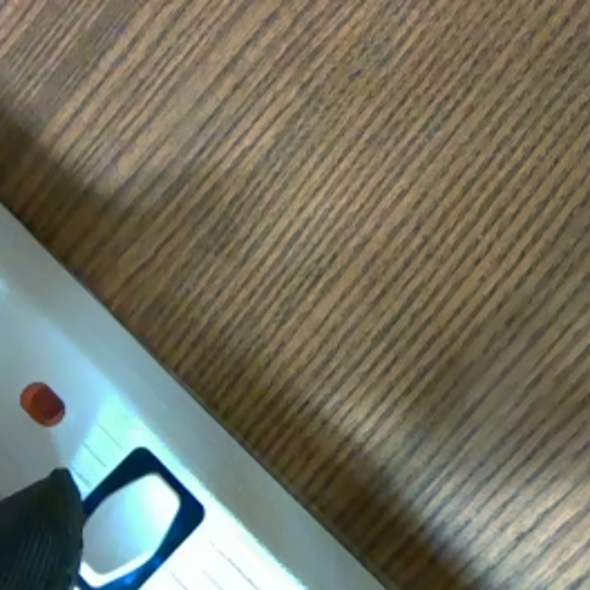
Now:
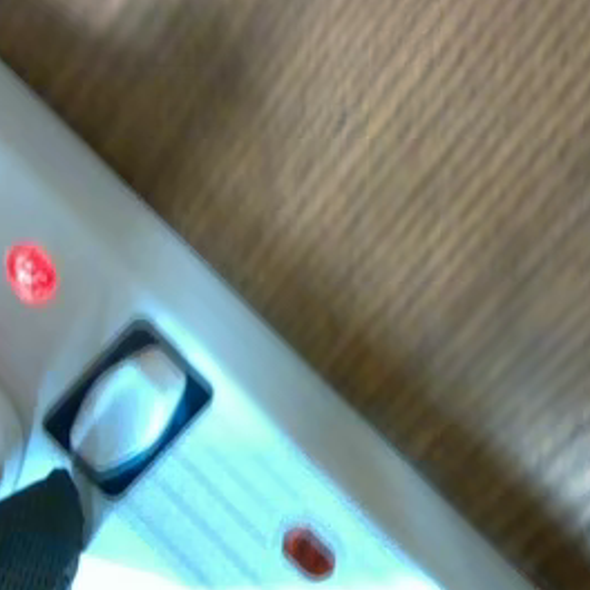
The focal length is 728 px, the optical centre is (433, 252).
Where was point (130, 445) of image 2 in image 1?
[127, 563]
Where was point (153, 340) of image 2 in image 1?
[153, 468]
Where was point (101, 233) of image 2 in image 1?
[107, 371]
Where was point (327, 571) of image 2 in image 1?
out of view
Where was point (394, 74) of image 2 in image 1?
[363, 238]
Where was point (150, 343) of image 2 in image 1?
[151, 470]
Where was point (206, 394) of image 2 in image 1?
[199, 516]
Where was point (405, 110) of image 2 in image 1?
[372, 267]
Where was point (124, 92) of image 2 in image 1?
[125, 247]
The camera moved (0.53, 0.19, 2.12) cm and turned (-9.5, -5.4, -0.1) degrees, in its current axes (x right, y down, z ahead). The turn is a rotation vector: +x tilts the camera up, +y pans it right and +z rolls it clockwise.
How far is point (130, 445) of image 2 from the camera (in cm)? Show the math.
Same point in image 1: (127, 563)
Lens distortion: small
Corrected for the turn = (127, 563) rotated by (9.5, 5.4, 0.1) degrees = (218, 420)
Disparity in x = 218 - 130 = 88 px
Pixels from centre = 218 - 433 = -215 px
Depth = (focal length * move right - pixels from centre * move ahead) / disparity = (728 * 0.53 - (-215) * 2.12) / 88 = (385.84 - (-455.8)) / 88 = 841.64 / 88 = 9.6 cm
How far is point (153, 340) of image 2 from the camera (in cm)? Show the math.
Same point in image 1: (153, 468)
Lens distortion: small
Corrected for the turn = (153, 468) rotated by (9.5, 5.4, 0.1) degrees = (237, 337)
Disparity in x = 237 - 153 = 84 px
Pixels from centre = 237 - 433 = -196 px
Depth = (focal length * move right - pixels from centre * move ahead) / disparity = (728 * 0.53 - (-196) * 2.12) / 84 = (385.84 - (-415.52)) / 84 = 801.36 / 84 = 9.5 cm
